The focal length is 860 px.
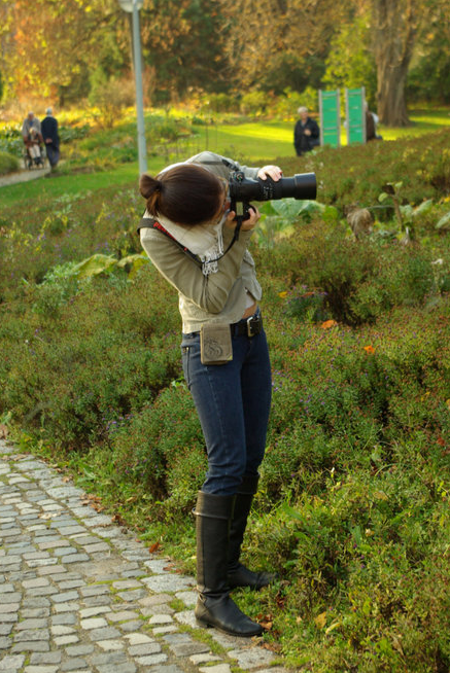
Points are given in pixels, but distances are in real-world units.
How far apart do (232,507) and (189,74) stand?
4807 centimetres

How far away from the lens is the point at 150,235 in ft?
10.7

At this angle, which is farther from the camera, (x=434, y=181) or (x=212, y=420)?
(x=434, y=181)

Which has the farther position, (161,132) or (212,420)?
(161,132)

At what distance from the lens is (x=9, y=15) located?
29886mm

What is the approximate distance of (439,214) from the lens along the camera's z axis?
9.43 m

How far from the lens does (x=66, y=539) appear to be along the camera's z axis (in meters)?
4.75

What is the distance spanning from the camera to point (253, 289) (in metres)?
3.51

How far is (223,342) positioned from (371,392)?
1832mm

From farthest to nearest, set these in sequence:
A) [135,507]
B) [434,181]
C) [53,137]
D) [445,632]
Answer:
1. [53,137]
2. [434,181]
3. [135,507]
4. [445,632]

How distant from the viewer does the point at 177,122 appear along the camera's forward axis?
29.3 metres

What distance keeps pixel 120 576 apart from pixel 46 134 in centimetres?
2196

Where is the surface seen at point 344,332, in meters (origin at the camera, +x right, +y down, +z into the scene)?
(0.79, -0.02, 5.65)

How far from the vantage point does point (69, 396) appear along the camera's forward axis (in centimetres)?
611

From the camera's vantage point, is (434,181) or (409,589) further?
(434,181)

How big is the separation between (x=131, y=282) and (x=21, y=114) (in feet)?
108

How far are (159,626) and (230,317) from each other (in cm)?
137

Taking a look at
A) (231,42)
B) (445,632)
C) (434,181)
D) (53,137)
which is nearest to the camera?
(445,632)

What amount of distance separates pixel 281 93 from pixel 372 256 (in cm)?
4031

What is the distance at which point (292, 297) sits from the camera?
21.8ft

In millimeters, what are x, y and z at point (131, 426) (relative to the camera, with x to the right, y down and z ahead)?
(-590, 567, 5409)

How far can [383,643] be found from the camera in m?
2.94

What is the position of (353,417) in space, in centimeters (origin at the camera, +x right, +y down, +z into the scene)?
(70, 44, 465)
